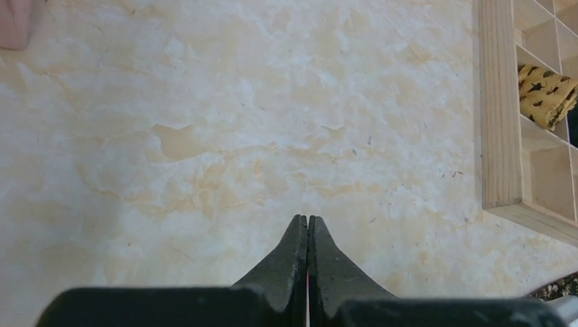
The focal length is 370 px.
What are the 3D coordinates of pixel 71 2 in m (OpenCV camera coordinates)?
(-0.157, -0.117, 0.275)

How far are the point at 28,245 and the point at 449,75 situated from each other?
465 mm

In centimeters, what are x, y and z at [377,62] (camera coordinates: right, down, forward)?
(9.9, -11.2, 40.8)

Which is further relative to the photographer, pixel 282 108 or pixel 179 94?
pixel 282 108

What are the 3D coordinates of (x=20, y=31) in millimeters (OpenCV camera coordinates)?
(-163, -80, 232)

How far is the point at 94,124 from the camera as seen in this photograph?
260mm

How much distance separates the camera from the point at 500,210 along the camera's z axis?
421mm

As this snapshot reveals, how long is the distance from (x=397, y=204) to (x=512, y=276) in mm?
191

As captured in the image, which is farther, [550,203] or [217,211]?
[550,203]

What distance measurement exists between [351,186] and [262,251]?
4.35 inches

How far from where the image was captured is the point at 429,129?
421 millimetres

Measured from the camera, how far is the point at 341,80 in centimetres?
37.7

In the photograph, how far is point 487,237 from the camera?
42.0cm

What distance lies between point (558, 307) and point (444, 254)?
0.19 metres

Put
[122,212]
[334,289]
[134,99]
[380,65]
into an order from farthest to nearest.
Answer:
[380,65], [134,99], [122,212], [334,289]

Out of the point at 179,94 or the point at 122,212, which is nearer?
the point at 122,212

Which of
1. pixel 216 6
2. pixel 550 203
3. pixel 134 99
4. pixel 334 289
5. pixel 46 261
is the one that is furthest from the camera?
pixel 550 203

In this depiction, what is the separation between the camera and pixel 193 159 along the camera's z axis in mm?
285

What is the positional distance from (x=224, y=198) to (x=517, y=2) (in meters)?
0.54

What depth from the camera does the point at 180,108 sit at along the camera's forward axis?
29.1cm

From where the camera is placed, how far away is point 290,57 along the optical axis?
1.164 feet

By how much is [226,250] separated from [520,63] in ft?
1.56

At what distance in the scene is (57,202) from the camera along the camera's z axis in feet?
0.78
